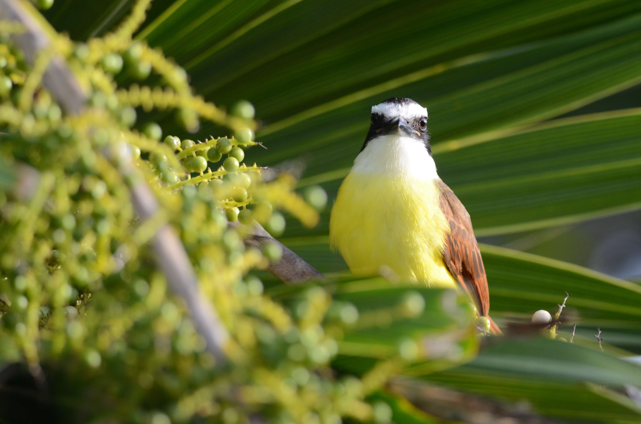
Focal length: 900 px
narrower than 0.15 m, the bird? Yes.
